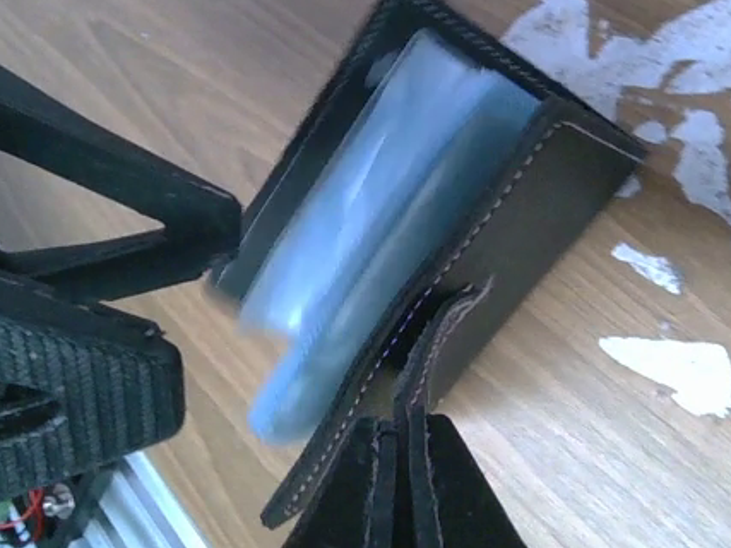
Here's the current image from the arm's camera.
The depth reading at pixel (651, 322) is 17.2 centimetres.
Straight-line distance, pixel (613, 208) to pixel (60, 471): 14.2 centimetres.
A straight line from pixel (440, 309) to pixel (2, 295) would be 7.1 centimetres long.
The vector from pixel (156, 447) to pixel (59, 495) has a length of 6.5 centimetres.
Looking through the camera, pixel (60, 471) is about 9.5 centimetres away.
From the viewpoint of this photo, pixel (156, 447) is 29.3 centimetres away.
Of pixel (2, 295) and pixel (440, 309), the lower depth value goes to pixel (2, 295).
